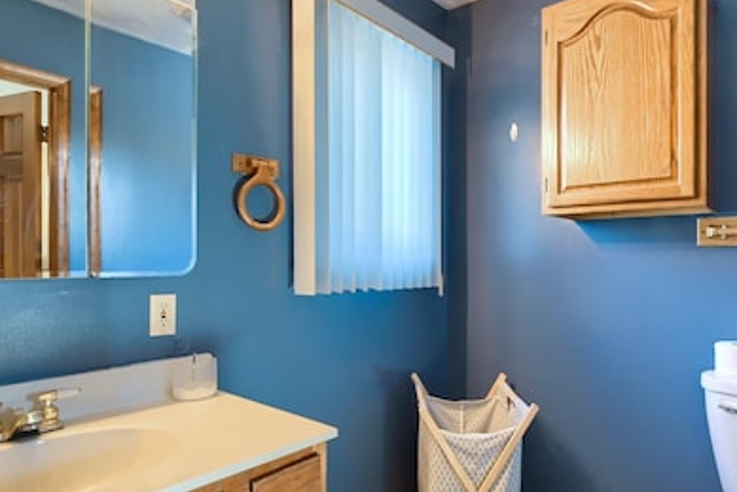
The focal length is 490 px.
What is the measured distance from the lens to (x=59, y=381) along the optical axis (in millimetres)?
1185

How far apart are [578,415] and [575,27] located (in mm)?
1492

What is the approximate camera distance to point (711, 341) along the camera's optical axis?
1.62 m

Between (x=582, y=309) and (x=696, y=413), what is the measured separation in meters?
0.56

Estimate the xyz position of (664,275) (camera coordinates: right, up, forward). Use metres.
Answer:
(1.12, -0.11, 1.74)

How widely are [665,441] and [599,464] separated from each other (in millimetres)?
287

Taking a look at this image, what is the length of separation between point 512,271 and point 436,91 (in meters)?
0.87

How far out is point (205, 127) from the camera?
5.04ft

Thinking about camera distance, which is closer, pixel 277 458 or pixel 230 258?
pixel 277 458

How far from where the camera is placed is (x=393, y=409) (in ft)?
6.75

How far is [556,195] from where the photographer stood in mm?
1767

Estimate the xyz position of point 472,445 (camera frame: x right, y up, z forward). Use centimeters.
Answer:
(39, -74, 171)

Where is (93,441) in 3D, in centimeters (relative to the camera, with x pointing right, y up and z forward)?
(-60, -44, 112)

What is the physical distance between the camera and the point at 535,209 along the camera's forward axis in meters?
2.11

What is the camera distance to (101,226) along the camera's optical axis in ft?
4.38

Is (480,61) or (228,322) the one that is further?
(480,61)

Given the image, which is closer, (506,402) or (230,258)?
(230,258)

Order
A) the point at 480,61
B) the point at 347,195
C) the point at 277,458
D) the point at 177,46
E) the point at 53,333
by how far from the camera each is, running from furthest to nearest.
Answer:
the point at 480,61 > the point at 347,195 > the point at 177,46 > the point at 53,333 > the point at 277,458

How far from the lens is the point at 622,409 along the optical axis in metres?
1.81

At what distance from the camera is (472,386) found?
2294 mm

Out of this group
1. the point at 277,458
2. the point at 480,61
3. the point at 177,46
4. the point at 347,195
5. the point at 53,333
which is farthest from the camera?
the point at 480,61

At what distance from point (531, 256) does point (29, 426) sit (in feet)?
5.90

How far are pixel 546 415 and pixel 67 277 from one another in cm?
181
